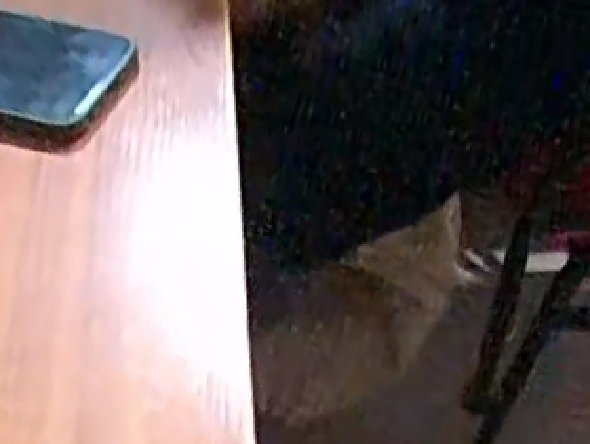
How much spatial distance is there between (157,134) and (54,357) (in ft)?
0.47

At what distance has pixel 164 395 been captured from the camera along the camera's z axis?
1.323 feet

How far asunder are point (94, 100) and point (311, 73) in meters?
0.34

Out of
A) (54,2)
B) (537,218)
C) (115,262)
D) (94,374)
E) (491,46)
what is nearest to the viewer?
(94,374)

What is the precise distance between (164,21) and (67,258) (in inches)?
6.65

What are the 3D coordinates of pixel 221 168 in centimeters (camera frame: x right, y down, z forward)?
(-3.3, -2.4, 48.1)

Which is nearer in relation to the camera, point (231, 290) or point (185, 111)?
point (231, 290)

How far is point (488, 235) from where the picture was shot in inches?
36.44

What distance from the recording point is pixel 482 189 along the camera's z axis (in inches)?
34.79

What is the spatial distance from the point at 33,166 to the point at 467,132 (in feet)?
1.40

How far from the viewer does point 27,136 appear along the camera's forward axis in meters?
0.51

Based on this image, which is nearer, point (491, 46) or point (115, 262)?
point (115, 262)

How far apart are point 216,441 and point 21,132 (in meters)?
0.20

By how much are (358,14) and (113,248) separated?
36.5cm

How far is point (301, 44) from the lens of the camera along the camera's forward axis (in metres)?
0.81

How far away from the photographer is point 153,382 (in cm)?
40.8

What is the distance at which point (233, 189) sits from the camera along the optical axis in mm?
470

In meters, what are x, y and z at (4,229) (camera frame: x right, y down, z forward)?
(-0.126, 0.003, 0.469)

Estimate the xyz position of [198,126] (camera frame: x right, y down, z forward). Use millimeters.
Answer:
(-45, -44, 507)

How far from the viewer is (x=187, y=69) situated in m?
0.55

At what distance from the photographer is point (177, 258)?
0.45 meters

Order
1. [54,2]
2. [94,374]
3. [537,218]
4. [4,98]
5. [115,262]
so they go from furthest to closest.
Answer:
[537,218]
[54,2]
[4,98]
[115,262]
[94,374]

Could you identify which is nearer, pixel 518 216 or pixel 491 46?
pixel 491 46
